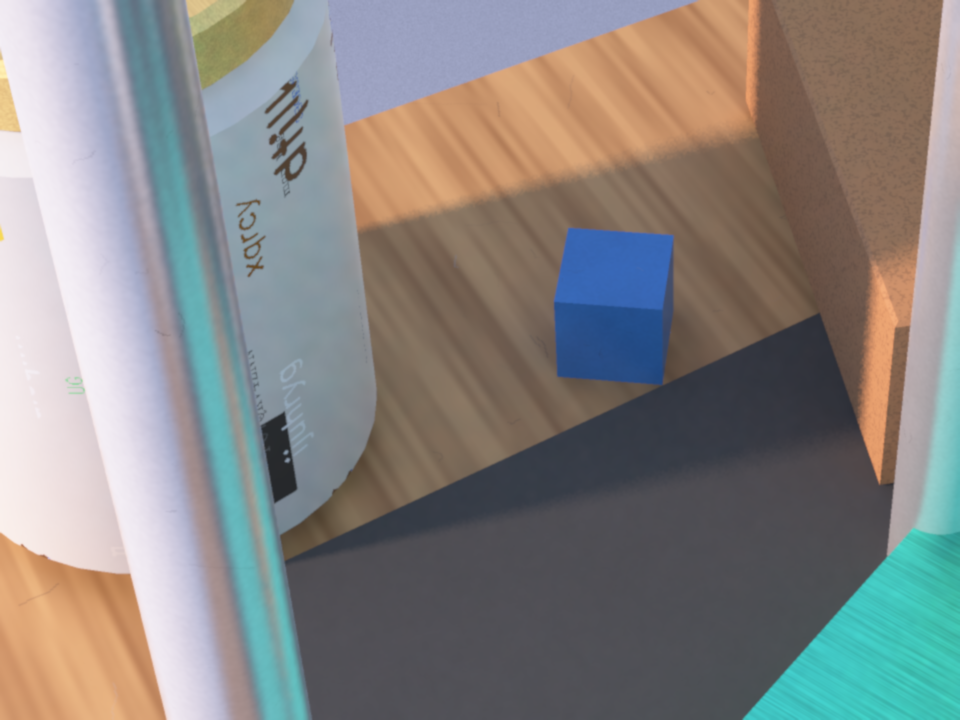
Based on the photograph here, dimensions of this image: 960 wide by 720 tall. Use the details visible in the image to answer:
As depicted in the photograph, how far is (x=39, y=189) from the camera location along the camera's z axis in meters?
0.222

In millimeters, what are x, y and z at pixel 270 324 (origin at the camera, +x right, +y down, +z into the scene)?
(-38, -6, 441)

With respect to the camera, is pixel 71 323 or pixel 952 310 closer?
pixel 71 323

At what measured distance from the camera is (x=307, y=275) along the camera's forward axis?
1.454ft

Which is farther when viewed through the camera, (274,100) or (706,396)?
(706,396)

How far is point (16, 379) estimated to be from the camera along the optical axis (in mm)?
438

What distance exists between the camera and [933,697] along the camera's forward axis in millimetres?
428

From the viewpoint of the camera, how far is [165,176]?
219 millimetres

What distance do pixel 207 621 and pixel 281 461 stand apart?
0.667 ft

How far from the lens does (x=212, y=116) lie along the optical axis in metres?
0.405

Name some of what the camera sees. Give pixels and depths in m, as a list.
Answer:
- cube (614, 306): 0.494 m

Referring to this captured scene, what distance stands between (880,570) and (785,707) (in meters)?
0.036

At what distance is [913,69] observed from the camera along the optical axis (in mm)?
502

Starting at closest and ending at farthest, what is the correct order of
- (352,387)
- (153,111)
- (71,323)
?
1. (153,111)
2. (71,323)
3. (352,387)

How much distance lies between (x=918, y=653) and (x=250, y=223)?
14.0 cm

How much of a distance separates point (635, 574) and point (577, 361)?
54 millimetres

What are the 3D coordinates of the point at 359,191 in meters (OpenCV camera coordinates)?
(-0.027, -0.038, 0.555)

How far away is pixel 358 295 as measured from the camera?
47.2cm
